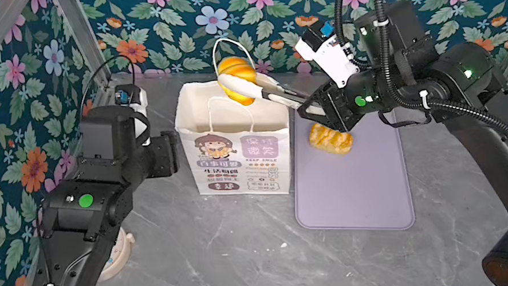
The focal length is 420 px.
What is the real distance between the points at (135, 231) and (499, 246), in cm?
74.0
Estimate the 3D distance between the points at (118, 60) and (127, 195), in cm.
81.4
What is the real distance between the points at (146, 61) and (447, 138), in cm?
86.8
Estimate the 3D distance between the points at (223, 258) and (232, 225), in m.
0.08
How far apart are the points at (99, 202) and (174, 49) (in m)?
0.78
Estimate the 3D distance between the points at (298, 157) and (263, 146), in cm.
23.1
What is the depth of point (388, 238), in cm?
92.5
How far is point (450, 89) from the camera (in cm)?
43.8
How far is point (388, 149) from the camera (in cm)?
105.5
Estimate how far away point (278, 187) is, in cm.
96.4
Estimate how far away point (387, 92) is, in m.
0.52
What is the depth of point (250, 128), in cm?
76.4
